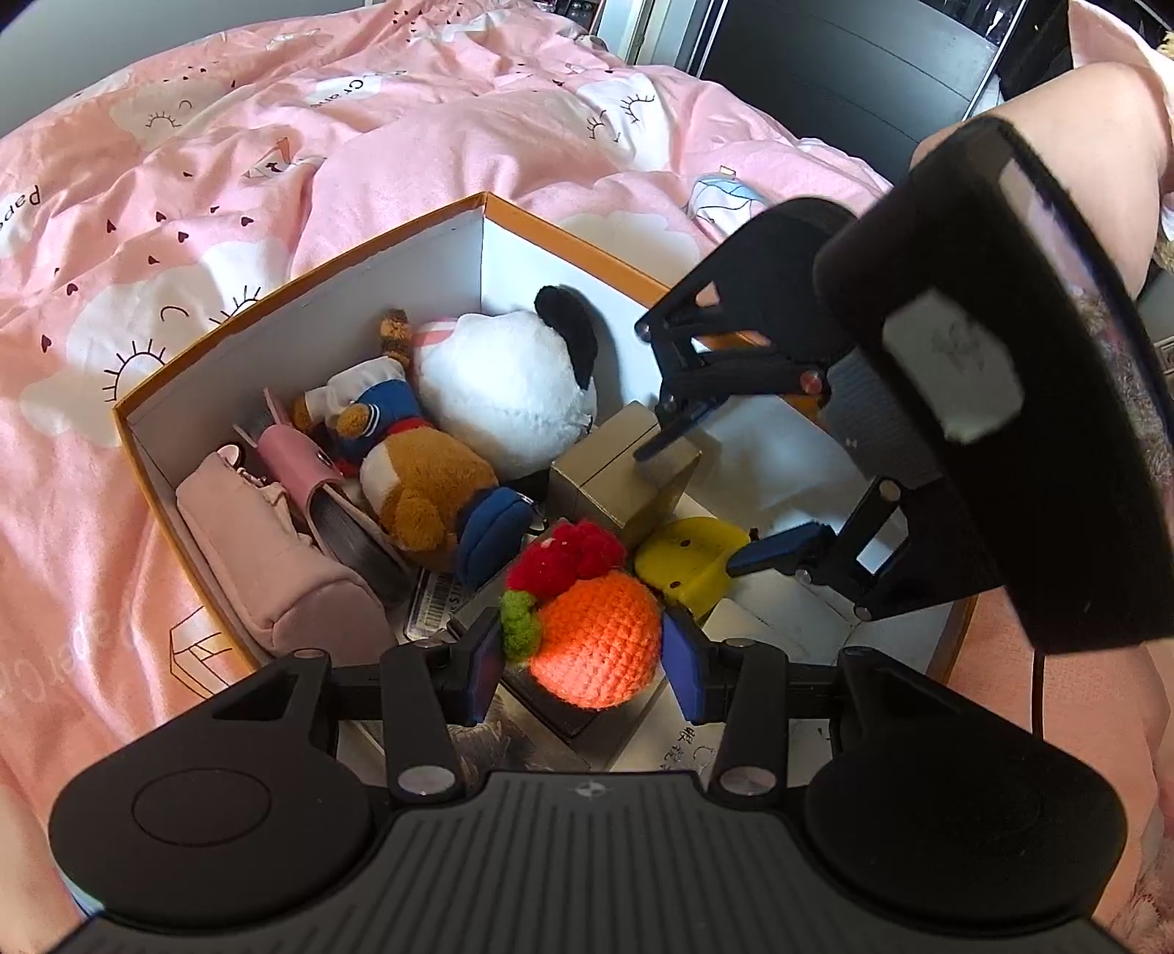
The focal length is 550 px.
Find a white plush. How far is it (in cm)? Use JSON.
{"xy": [507, 387], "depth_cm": 24.0}
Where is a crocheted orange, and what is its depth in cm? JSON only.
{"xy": [596, 639], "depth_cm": 13.7}
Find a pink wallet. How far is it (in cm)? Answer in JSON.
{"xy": [292, 455], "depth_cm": 19.9}
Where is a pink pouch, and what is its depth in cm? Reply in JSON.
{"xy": [271, 556], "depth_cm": 15.9}
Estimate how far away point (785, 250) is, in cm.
12.3
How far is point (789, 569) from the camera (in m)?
0.199
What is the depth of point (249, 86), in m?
0.517
